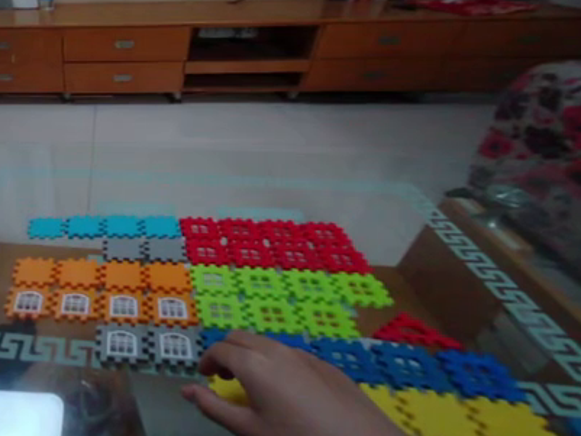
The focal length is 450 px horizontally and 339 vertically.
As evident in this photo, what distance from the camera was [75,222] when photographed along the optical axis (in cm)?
60.5

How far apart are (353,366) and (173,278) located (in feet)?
0.64

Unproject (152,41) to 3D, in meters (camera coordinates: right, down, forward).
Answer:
(-0.473, -0.923, 1.691)

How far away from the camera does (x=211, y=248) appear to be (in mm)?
632

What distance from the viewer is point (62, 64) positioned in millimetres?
1585

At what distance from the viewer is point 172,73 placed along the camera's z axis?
6.022 feet

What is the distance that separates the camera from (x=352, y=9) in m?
2.25

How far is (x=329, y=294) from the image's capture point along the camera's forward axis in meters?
0.62

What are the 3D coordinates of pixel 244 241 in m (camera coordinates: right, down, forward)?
(-0.057, 0.044, 0.664)

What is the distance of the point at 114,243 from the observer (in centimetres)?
59.0

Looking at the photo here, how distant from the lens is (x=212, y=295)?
0.56 m

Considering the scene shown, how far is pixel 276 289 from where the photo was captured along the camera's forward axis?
60.1 cm

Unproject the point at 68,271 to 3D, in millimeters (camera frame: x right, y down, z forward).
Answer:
(-251, 98, 528)

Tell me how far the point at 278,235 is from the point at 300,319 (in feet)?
0.54

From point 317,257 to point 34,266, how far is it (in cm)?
35.9
